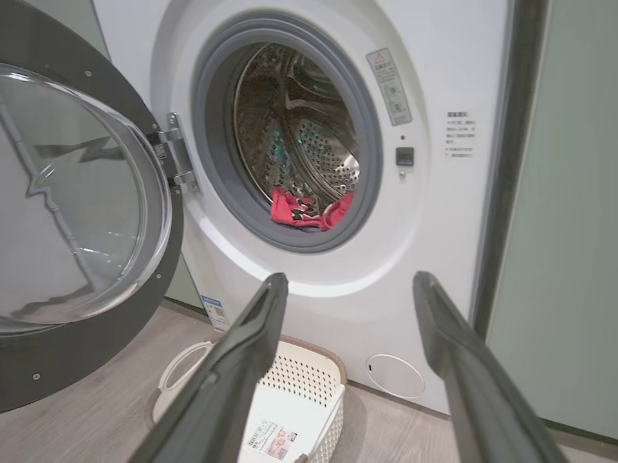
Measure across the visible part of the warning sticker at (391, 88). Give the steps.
True span ≈ 8.4 cm
Opposite edges: (377, 51), (404, 123)
Span in pixels = √((404 - 377)² + (123 - 51)²) = 77 px
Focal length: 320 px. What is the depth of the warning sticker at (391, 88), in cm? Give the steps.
Depth = focal length · true span / span in pixels = 320 · 8.4 / 77 = 34.9 cm
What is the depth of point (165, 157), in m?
0.54
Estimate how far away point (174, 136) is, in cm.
54.8
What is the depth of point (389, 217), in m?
0.46
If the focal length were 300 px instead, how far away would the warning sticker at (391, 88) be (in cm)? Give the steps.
Depth = focal length · true span / span in pixels = 300 · 8.4 / 77 = 32.7 cm
